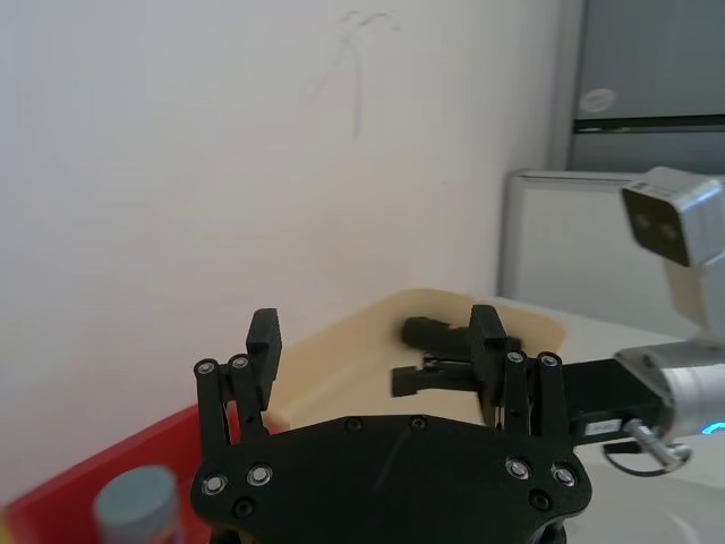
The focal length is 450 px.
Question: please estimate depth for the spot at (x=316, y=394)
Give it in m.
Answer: Approximately 0.566 m.

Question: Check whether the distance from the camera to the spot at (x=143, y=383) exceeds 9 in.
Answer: Yes

